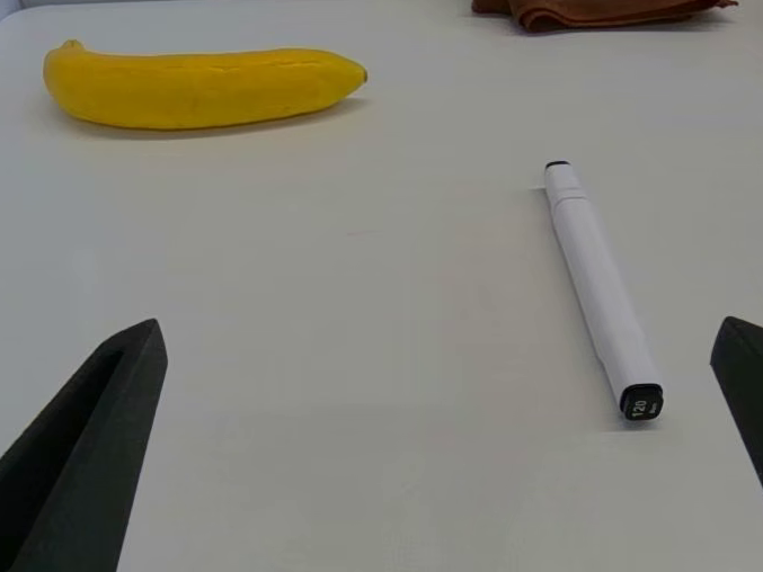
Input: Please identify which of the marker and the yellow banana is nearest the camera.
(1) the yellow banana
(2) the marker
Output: (2)
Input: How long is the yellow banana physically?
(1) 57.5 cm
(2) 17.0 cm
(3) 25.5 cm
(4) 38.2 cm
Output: (2)
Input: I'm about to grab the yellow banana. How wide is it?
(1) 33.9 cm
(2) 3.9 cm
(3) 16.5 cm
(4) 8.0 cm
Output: (2)
